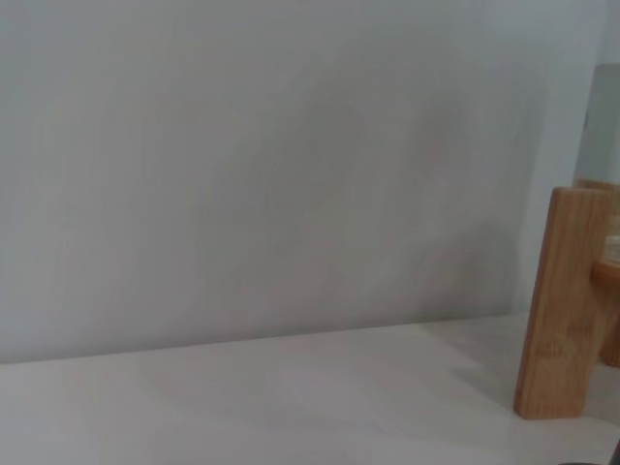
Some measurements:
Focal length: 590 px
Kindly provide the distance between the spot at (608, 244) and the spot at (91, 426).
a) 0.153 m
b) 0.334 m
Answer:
b
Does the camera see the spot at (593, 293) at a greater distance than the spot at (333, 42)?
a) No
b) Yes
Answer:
a
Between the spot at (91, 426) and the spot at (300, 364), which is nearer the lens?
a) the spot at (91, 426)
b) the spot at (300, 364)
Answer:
a
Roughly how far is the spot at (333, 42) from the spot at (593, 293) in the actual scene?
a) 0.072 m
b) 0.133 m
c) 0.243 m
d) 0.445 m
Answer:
c
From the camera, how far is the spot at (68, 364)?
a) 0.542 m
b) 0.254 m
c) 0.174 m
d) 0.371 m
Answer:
d
